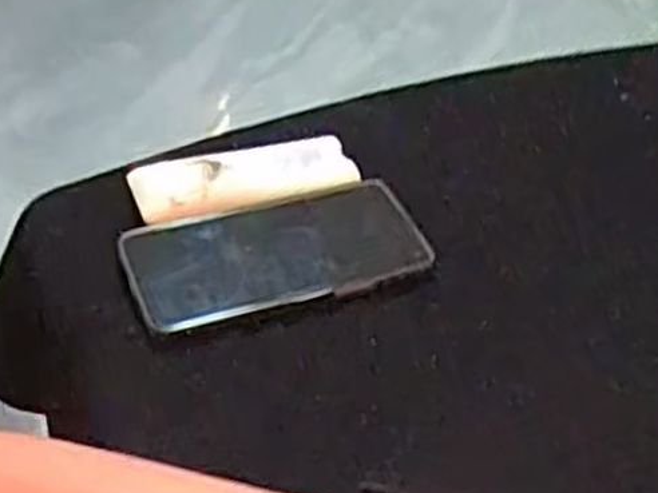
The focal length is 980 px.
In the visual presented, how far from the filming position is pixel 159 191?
558 mm

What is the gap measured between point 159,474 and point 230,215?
0.193 metres

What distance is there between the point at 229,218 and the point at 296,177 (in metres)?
0.059

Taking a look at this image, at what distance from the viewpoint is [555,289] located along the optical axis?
0.609 m

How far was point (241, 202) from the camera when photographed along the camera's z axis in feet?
1.870

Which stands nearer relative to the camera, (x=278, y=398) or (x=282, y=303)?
(x=282, y=303)

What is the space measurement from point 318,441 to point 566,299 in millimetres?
176

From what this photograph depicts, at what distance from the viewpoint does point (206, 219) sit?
542 millimetres

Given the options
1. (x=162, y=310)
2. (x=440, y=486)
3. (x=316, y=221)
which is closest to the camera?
(x=162, y=310)

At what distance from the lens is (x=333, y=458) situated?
61.1 centimetres

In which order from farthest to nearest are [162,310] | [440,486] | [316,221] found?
[440,486] > [316,221] > [162,310]

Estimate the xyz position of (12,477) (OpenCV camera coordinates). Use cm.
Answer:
(-12.8, 9.3, 38.8)

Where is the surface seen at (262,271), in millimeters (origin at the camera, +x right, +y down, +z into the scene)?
(-36, 14, 524)

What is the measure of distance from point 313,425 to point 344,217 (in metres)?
0.130

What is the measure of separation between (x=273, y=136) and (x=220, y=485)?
0.286 meters

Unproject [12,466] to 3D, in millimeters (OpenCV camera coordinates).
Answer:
(-128, 89, 390)

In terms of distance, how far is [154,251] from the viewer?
0.525m

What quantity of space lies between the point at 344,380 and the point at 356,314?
0.053m

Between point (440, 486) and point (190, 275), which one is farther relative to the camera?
point (440, 486)

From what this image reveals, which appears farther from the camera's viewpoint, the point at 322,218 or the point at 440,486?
the point at 440,486

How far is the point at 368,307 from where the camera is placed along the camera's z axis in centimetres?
53.0

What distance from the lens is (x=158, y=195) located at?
54.5 cm

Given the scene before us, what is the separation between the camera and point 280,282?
0.519m
